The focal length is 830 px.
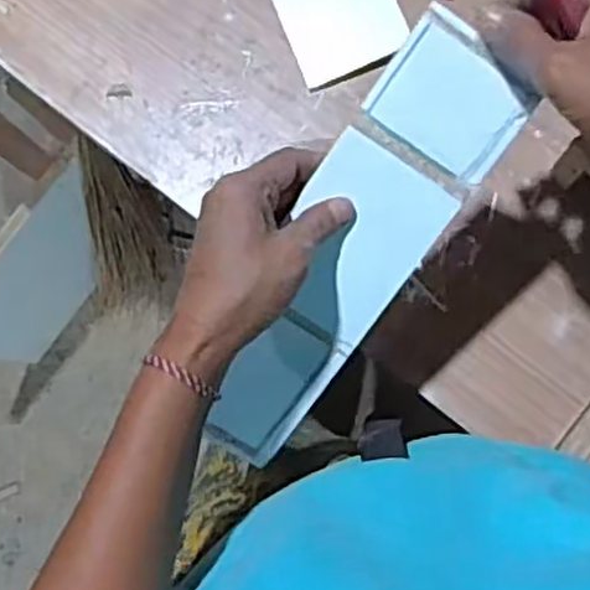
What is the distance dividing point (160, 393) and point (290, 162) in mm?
132

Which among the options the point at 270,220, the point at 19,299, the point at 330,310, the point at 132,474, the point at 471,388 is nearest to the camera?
the point at 132,474

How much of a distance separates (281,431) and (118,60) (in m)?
0.312

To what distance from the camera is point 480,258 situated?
0.565 m

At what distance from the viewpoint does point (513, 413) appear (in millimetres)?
552

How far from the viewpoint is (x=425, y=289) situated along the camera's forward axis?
1.856 feet

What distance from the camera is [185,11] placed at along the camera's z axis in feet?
2.005

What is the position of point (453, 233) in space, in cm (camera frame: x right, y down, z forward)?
(10.7, -4.2, 57.2)

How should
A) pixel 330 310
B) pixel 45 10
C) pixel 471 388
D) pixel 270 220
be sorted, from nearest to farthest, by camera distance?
pixel 270 220 < pixel 330 310 < pixel 471 388 < pixel 45 10

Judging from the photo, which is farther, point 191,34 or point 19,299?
point 19,299

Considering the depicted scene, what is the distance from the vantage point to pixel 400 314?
0.559 meters

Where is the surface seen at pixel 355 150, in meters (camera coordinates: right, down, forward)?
(0.030, -0.073, 0.425)

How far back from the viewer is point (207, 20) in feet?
1.999

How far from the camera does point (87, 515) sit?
1.200ft

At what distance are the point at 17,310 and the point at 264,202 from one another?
1.030 metres

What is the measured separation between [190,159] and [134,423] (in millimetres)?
271

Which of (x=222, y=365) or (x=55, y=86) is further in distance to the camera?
(x=55, y=86)

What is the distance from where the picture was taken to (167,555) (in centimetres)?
37.3

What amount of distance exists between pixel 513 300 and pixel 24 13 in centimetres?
41.6

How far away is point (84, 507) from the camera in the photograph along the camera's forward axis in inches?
14.52

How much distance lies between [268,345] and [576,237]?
236mm

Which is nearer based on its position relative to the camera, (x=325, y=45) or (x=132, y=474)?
(x=132, y=474)

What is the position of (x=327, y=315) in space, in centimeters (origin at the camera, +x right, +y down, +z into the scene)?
(1.8, 1.1, 45.3)
